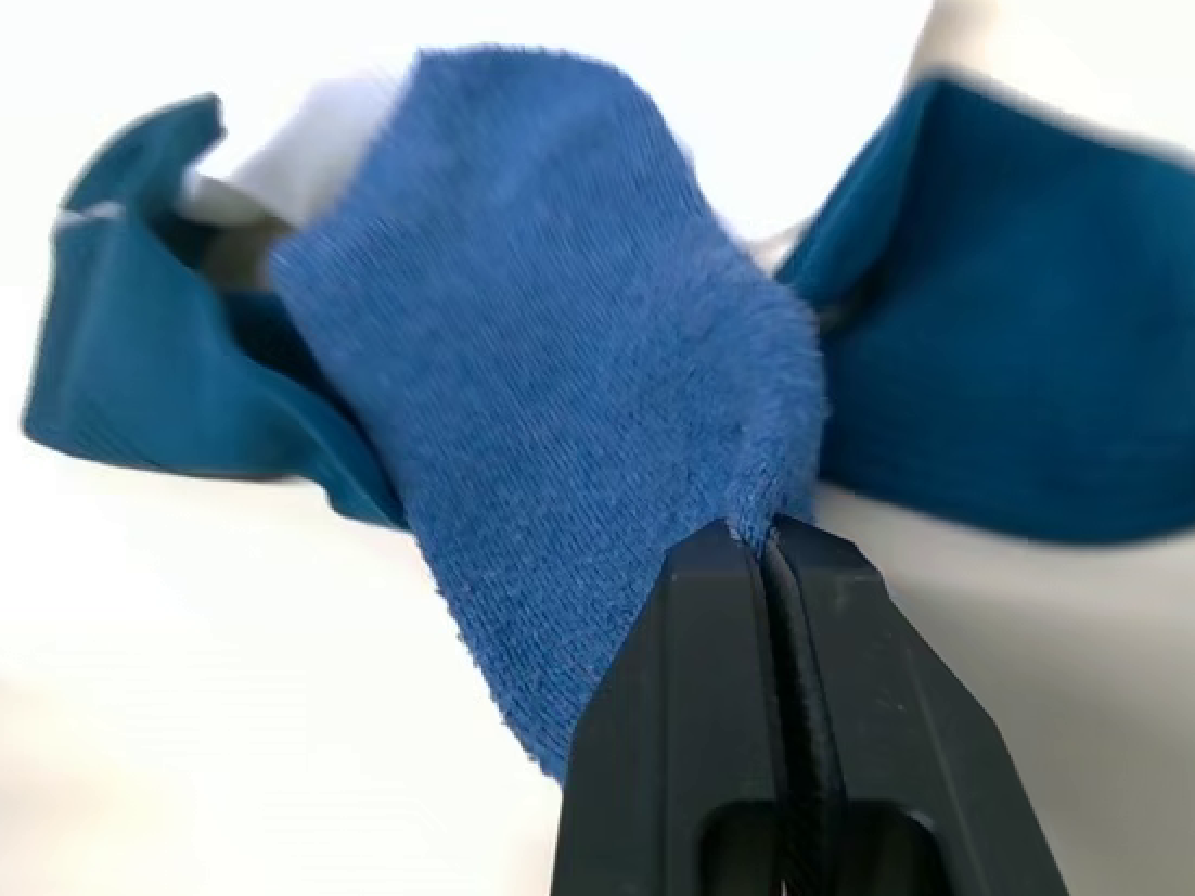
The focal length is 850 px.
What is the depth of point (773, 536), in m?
0.088
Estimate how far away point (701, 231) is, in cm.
15.3
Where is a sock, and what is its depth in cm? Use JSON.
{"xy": [577, 382], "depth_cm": 14.1}
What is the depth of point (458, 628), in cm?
12.8
